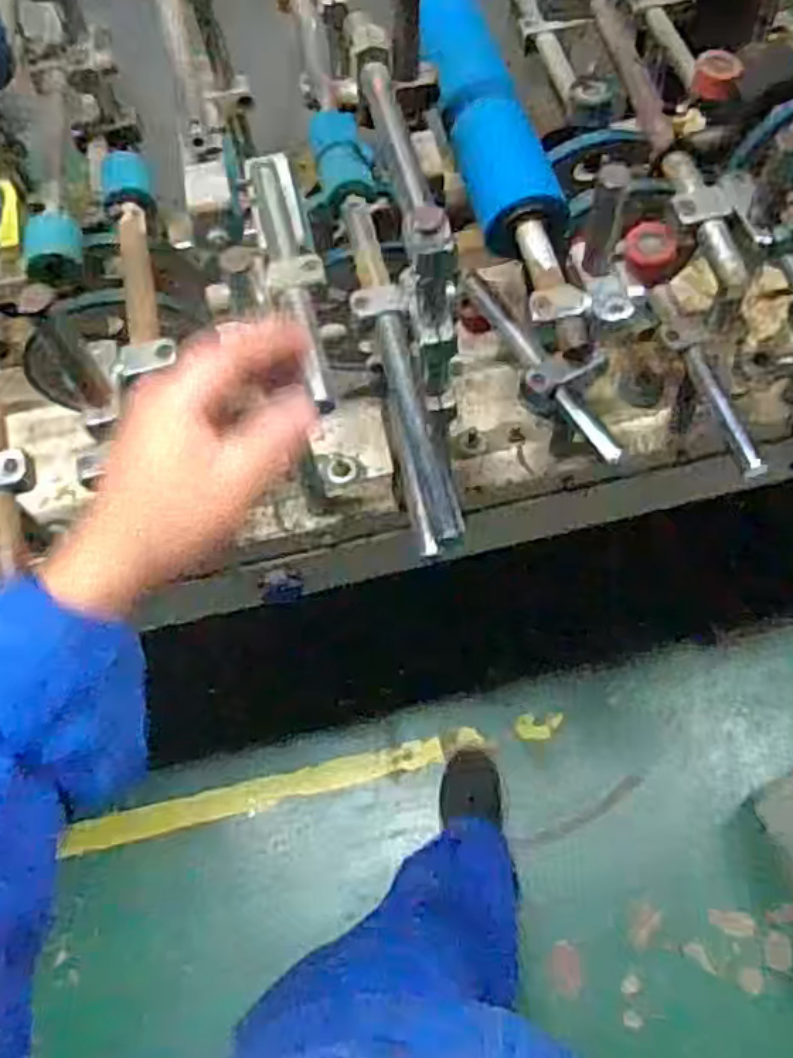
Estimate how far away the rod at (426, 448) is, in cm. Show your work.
Edges: (384, 312), (443, 551)
Real size ≈ 18.9 cm
Size in pixels = √((443 − 384)² + (551 − 312)²) = 246 px
Focal length ≈ 860 px
Depth = focal length × real size ÷ size in pixels = 860 × 18.9 ÷ 246 = 66.1 cm
